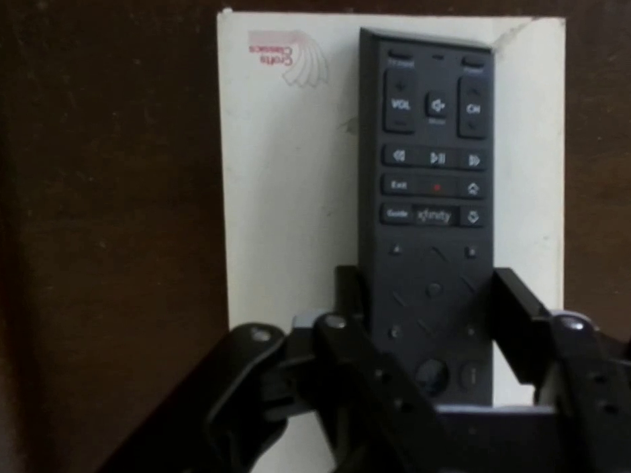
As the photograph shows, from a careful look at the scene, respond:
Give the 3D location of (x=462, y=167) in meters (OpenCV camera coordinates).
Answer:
(0.047, -0.022, 0.156)

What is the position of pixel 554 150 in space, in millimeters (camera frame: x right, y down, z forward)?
(90, -32, 182)

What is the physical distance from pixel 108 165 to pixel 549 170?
16.1 cm

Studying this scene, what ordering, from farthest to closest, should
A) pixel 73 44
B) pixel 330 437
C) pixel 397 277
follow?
1. pixel 73 44
2. pixel 397 277
3. pixel 330 437

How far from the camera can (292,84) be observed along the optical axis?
0.567 ft

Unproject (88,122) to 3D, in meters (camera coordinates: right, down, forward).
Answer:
(-0.079, -0.040, 0.175)

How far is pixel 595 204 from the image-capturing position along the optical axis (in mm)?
189

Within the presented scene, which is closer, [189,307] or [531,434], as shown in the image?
[531,434]

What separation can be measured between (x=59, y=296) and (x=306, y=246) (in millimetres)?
90

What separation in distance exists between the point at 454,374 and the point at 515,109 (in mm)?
99

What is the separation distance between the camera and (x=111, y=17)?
173mm

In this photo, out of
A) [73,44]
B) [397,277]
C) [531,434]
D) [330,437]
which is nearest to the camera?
[531,434]

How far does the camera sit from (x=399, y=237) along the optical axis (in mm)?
152

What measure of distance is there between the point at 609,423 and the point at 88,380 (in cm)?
16.8

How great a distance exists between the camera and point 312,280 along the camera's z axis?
180 millimetres

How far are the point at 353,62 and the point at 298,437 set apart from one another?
5.48 inches

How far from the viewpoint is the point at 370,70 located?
0.524ft

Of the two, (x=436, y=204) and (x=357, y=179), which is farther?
(x=357, y=179)

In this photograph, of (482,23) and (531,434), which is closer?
(531,434)

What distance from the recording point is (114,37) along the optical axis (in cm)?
17.4

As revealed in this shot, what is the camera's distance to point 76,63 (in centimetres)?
17.4

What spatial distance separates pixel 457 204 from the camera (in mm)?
157

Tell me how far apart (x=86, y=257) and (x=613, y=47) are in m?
0.211
